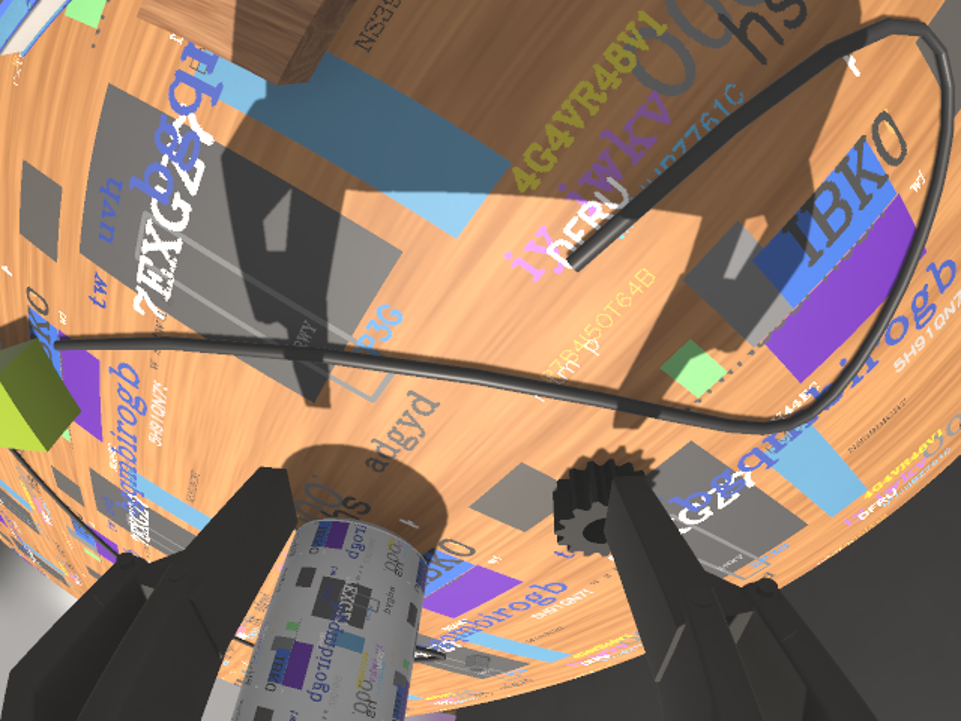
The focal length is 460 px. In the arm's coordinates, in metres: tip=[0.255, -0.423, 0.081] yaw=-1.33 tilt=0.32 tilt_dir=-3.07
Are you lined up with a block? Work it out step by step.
Block: pixel (32, 398)
Where the gripper would land: (458, 428)
Offset right in the image ≈ -0.198 m
Offset up in the image ≈ 0.008 m
Image right, in the arm's axes = (cos(yaw), sin(yaw)) = (cos(-1.33), sin(-1.33)) = (0.238, -0.971)
Image up, in the arm's axes = (-sin(yaw), cos(yaw)) = (0.971, 0.238)
Move = offset right × image right + offset up × image up = -0.198 × (0.238, -0.971) + 0.008 × (0.971, 0.238) = (-0.039, 0.194) m
Target = tip + move = (0.255, -0.423) + (-0.039, 0.194) = (0.216, -0.229) m
Distance to move = √((-0.039)² + 0.194²) = 0.198 m
Lined up (within 0.02 m)? 0.198 ≥ 0.02, so no
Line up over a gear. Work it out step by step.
Gear: pixel (586, 506)
Where the gripper would land: (458, 428)
Offset right in the image ≈ 0.044 m
Offset up in the image ≈ -0.018 m
Image right, in the arm's axes = (cos(yaw), sin(yaw)) = (cos(-1.33), sin(-1.33)) = (0.238, -0.971)
Image up, in the arm's axes = (-sin(yaw), cos(yaw)) = (0.971, 0.238)
Move = offset right × image right + offset up × image up = 0.044 × (0.238, -0.971) + (-0.018) × (0.971, 0.238) = (-0.007, -0.047) m
Target = tip + move = (0.255, -0.423) + (-0.007, -0.047) = (0.248, -0.470) m
Distance to move = √((-0.007)² + (-0.047)²) = 0.048 m
Lined up before the move (within 0.02 m)? 0.048 ≥ 0.02, so no
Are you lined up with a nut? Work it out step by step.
Nut: pixel (476, 664)
Where the gripper would land: (458, 428)
Offset right in the image ≈ 0.007 m
Offset up in the image ≈ -0.230 m
Image right, in the arm's axes = (cos(yaw), sin(yaw)) = (cos(-1.33), sin(-1.33)) = (0.238, -0.971)
Image up, in the arm's axes = (-sin(yaw), cos(yaw)) = (0.971, 0.238)
Move = offset right × image right + offset up × image up = 0.007 × (0.238, -0.971) + (-0.230) × (0.971, 0.238) = (-0.222, -0.062) m
Target = tip + move = (0.255, -0.423) + (-0.222, -0.062) = (0.033, -0.485) m
Distance to move = √((-0.222)² + (-0.062)²) = 0.230 m
Lined up (within 0.02 m)? 0.230 ≥ 0.02, so no
